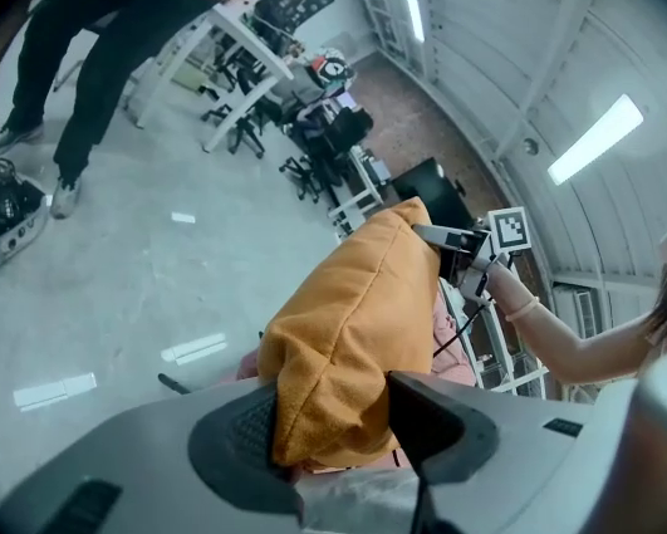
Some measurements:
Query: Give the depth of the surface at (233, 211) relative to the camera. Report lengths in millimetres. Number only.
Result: 1149
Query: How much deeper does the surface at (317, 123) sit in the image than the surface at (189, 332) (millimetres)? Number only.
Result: 2144
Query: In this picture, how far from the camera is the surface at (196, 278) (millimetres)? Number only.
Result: 777
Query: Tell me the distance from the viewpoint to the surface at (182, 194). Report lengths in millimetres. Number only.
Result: 855
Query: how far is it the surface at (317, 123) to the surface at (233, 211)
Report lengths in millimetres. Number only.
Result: 2638
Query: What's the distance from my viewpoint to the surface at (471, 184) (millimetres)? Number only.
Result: 2411
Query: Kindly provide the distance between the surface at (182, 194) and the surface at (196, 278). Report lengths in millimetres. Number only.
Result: 488
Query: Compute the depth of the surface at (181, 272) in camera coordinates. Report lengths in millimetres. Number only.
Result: 723
